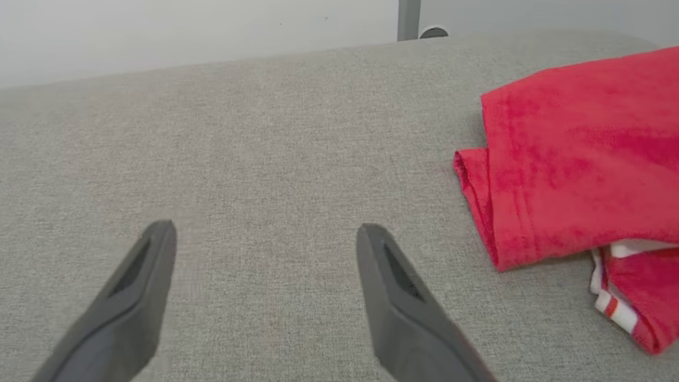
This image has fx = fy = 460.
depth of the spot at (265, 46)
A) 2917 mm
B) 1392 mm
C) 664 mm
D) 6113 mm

C

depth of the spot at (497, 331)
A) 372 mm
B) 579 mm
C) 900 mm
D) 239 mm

D

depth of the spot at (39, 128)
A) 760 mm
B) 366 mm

B

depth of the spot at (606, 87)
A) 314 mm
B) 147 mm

A

